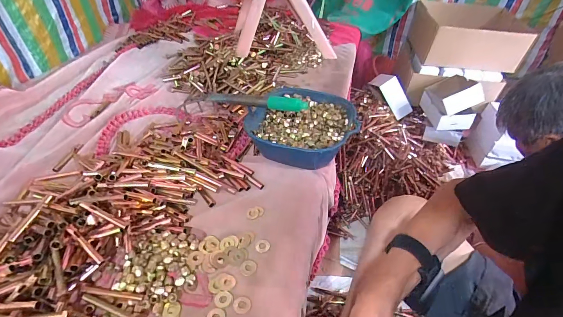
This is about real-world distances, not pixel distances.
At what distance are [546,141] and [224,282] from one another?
2.437 feet

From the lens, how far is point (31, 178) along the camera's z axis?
607 mm

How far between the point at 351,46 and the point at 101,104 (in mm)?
870

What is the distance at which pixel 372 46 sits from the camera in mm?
1447

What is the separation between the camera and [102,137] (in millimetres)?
709

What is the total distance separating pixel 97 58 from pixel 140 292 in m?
0.912

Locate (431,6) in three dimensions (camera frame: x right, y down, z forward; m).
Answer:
(0.677, -0.682, 1.336)

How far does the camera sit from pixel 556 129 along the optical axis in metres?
0.629

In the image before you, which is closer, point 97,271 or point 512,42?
point 97,271

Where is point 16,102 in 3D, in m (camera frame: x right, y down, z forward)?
(-0.686, -0.146, 0.803)

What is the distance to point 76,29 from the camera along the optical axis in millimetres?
1065

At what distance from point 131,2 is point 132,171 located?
3.383 feet

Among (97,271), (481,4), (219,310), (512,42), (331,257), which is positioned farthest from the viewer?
(481,4)

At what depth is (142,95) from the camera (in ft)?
2.872

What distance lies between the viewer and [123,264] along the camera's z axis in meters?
0.475

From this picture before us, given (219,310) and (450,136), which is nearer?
(219,310)

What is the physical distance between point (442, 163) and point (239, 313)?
118.1 centimetres

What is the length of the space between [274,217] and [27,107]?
0.753 metres

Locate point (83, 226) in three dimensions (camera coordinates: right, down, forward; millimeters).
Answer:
(-313, 107, 489)

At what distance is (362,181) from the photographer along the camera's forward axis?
109.5 cm

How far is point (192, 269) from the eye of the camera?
0.466 meters

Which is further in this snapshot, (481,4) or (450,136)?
(481,4)

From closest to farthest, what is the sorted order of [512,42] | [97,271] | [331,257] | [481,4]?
[97,271] < [331,257] < [512,42] < [481,4]
